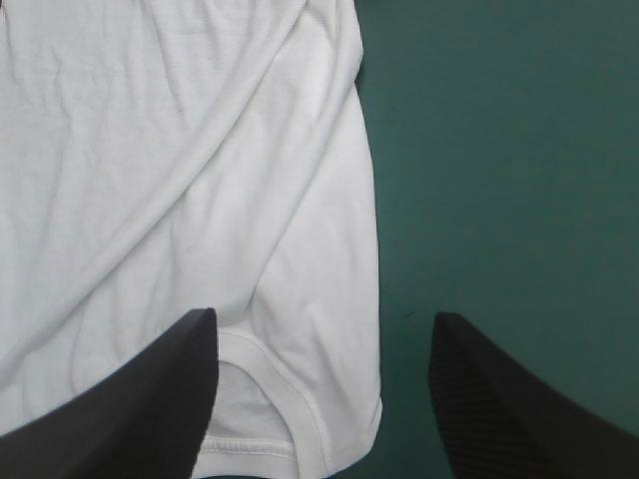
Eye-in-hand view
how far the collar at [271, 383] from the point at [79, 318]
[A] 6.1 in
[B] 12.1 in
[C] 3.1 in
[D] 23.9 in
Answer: [A] 6.1 in
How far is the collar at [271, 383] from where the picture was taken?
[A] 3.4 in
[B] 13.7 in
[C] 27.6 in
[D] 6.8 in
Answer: [B] 13.7 in
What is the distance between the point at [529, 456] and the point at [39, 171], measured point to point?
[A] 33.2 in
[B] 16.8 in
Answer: [B] 16.8 in
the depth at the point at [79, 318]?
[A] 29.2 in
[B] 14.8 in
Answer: [B] 14.8 in
